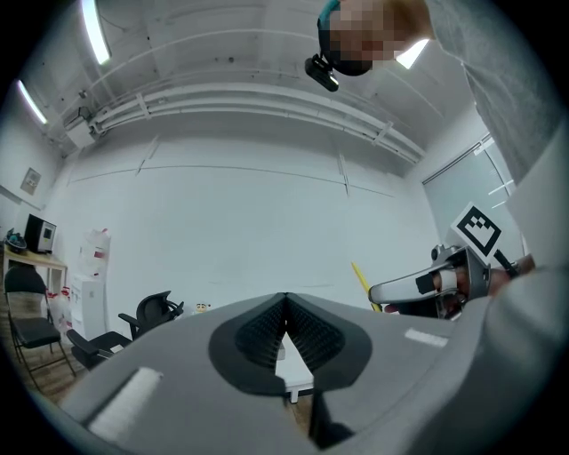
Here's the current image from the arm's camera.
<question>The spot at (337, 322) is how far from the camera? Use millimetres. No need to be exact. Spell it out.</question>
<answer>Fifty-eight millimetres.</answer>
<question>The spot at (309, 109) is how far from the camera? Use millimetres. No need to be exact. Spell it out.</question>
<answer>One thousand one hundred thirty-one millimetres.</answer>
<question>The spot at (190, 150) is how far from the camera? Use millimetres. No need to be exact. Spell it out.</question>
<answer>One thousand two hundred sixty-eight millimetres.</answer>
